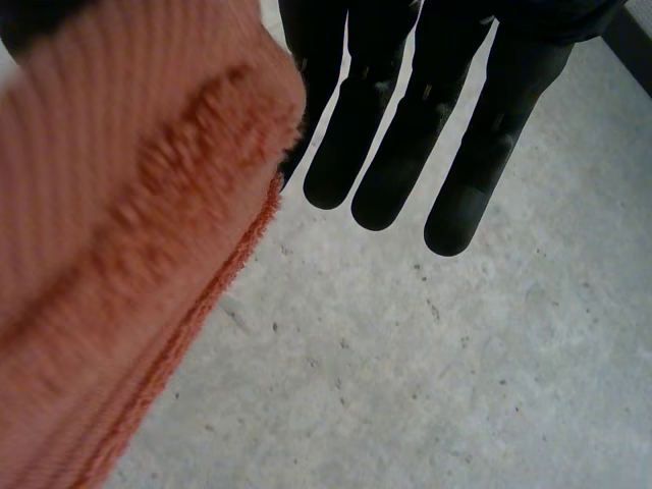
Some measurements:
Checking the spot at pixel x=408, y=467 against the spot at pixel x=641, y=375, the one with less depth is the spot at pixel x=408, y=467.
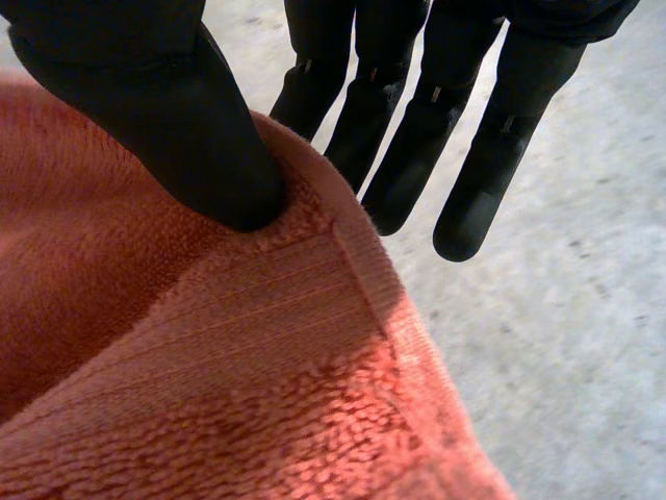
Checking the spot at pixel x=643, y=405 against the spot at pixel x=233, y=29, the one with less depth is the spot at pixel x=643, y=405.
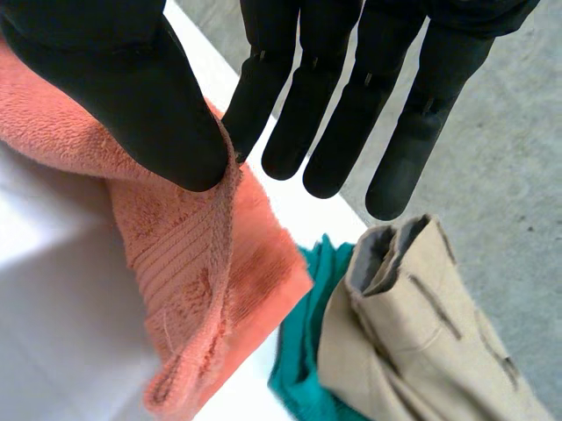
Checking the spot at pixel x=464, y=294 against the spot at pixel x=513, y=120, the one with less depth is the spot at pixel x=464, y=294.
